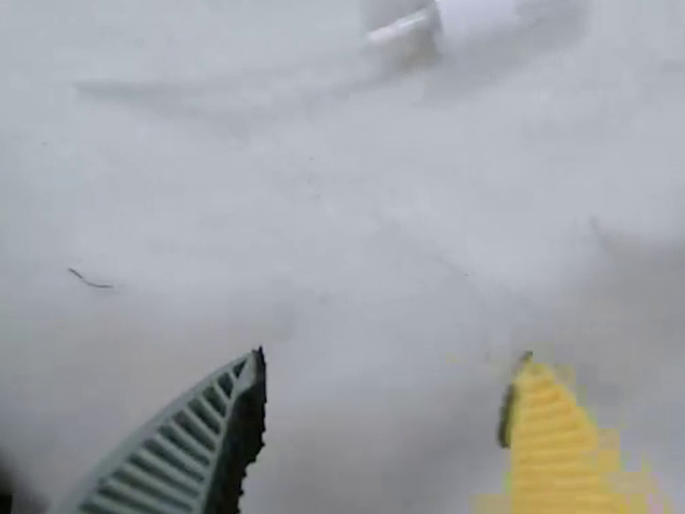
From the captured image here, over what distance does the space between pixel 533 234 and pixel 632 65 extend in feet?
0.17

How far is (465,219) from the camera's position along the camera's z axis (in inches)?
7.39

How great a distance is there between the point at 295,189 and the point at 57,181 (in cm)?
7.1

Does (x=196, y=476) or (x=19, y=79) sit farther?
(x=19, y=79)

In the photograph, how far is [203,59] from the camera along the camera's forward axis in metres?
0.17

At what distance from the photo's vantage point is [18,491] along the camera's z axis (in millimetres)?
219

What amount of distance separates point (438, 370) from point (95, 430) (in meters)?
0.12

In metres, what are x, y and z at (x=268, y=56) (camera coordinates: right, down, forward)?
(-0.020, -0.055, 0.169)

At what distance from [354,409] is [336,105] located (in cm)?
10.1

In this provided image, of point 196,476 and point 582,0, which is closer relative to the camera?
point 196,476

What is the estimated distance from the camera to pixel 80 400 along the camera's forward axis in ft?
0.68

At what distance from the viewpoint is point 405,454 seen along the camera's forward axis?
8.54 inches

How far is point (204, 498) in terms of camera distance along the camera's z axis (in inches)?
3.53

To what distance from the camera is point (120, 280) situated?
0.19 meters

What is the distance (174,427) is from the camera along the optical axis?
0.10 m

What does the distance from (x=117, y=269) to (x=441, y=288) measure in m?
0.10

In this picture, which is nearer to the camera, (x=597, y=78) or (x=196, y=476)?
(x=196, y=476)

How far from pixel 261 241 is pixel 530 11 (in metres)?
0.10

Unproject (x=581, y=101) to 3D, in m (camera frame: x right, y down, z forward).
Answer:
(0.065, -0.042, 0.175)

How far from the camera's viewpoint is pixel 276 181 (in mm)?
182

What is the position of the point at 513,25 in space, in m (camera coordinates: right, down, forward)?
(0.044, -0.060, 0.165)
